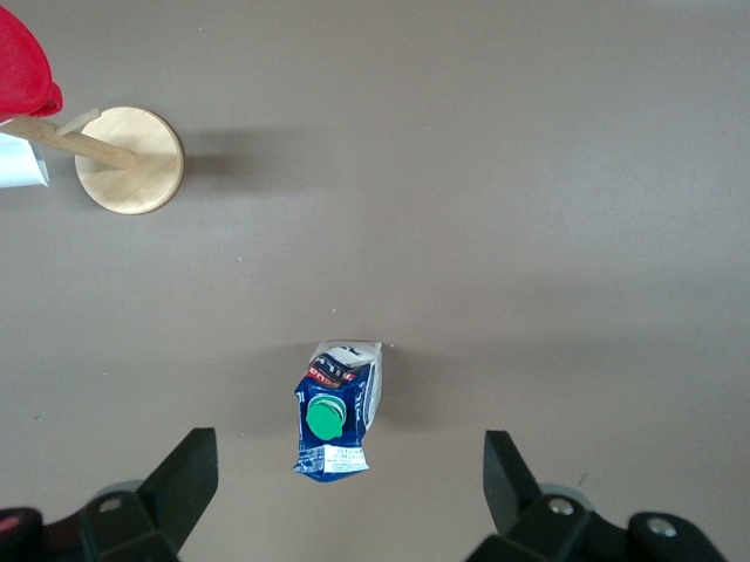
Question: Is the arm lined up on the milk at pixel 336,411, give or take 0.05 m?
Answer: no

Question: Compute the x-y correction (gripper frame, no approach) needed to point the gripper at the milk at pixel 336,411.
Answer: left 0.024 m, down 0.058 m

